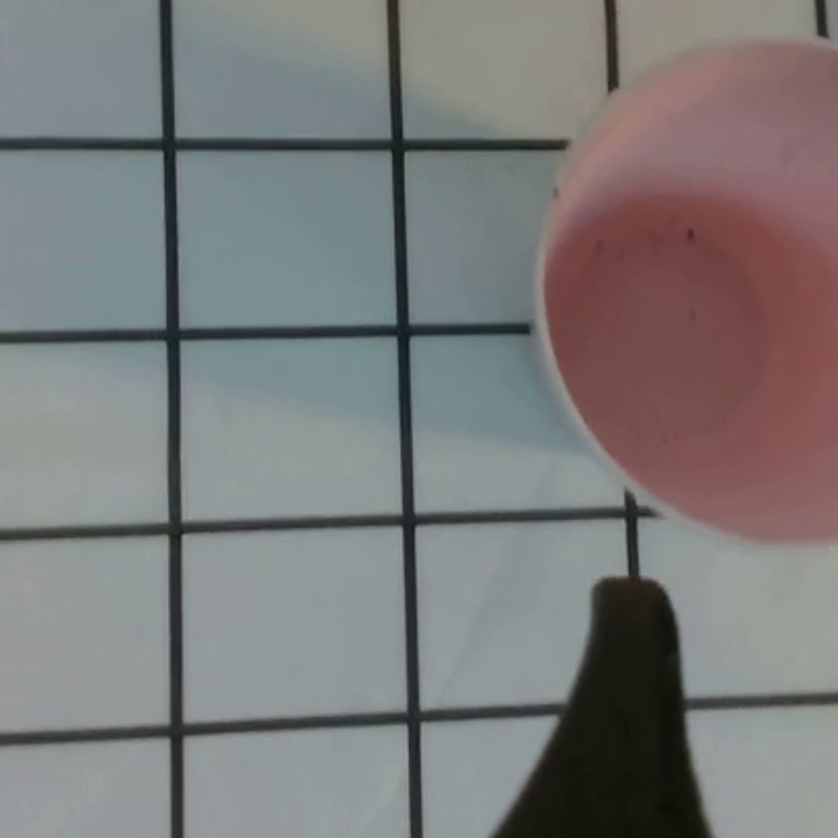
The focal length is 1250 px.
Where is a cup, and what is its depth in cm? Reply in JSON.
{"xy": [785, 294], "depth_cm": 27.3}
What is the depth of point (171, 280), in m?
0.271
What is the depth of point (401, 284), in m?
0.276
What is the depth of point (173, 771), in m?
0.259
